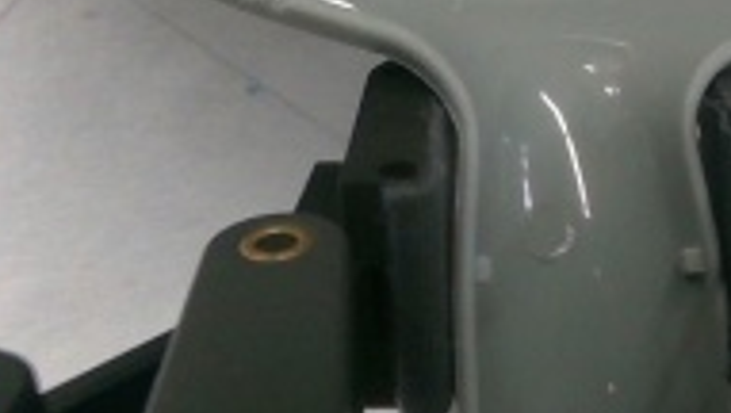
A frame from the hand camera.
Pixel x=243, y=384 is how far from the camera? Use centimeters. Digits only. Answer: 6.3
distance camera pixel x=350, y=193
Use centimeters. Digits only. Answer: 8.1
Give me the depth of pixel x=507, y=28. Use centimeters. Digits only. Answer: 10.6
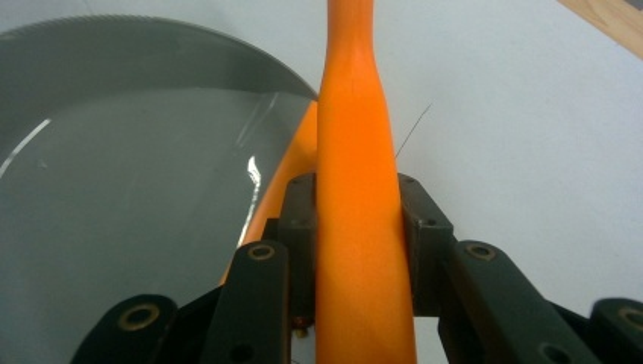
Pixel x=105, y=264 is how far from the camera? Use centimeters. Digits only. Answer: 13.8
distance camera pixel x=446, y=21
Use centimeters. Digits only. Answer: 22.6
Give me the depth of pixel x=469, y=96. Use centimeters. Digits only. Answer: 19.7
